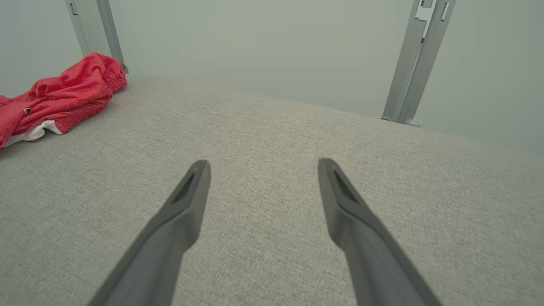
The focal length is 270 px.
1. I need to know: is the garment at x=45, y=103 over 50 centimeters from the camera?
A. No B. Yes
A
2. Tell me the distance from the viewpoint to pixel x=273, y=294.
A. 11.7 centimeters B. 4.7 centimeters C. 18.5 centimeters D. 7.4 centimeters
C
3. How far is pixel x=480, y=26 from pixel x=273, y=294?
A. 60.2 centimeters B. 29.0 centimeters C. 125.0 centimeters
A
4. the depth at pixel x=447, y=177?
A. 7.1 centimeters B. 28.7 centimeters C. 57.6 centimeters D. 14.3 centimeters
B
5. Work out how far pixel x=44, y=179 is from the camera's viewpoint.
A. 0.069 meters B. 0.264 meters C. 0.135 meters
B
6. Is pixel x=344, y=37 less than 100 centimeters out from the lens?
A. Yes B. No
A
